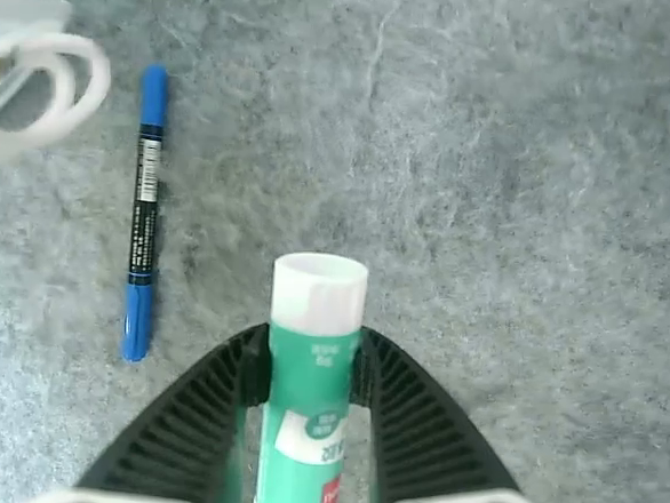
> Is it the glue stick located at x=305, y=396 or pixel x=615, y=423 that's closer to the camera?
Of the glue stick located at x=305, y=396 and pixel x=615, y=423, the shallower in depth is the glue stick located at x=305, y=396.
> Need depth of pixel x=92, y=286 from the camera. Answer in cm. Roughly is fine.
In camera coordinates, pixel x=92, y=286 has a depth of 26 centimetres.
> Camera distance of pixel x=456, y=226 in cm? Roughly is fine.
From the look of it, pixel x=456, y=226 is 23 centimetres from the camera.
